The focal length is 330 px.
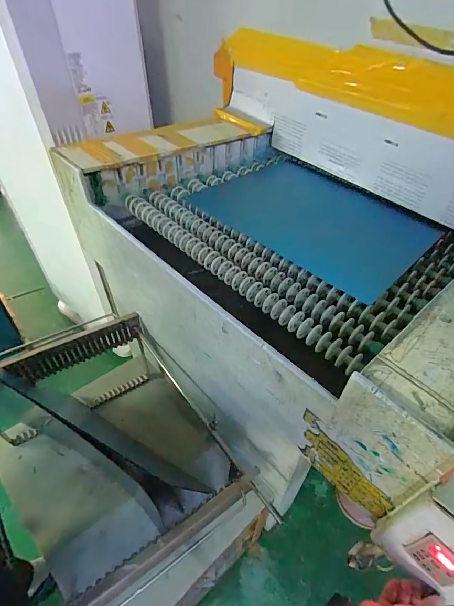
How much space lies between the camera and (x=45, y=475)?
841 mm

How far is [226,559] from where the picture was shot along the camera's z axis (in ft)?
3.286

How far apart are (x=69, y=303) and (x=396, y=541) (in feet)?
5.991

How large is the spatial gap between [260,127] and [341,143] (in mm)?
261

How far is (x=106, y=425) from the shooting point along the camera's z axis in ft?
3.122

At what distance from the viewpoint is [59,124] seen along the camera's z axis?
3.834ft

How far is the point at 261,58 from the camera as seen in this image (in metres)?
1.002

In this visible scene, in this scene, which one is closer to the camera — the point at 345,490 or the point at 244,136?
the point at 345,490

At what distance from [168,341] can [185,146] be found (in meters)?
0.504

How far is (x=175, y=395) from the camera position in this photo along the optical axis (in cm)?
102.3

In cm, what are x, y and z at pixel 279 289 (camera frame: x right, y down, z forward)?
(10.2, -1.9, 61.9)

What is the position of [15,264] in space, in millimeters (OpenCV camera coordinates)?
(-1400, -229, 2466)

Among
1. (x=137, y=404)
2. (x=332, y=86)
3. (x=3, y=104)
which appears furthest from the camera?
(x=3, y=104)

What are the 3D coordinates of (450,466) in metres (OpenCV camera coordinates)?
(0.238, 0.175, 0.309)

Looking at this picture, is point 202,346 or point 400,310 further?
point 202,346

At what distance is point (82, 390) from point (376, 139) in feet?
3.419

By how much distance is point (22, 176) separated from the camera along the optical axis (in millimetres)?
1470

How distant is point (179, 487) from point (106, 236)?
625 millimetres

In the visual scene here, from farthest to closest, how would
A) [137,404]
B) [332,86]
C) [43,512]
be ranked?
1. [137,404]
2. [332,86]
3. [43,512]

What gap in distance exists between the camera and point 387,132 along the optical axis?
31.47 inches

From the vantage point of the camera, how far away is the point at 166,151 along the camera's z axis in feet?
2.887

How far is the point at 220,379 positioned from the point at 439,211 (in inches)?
25.50

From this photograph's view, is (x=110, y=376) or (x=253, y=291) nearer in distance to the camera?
(x=253, y=291)
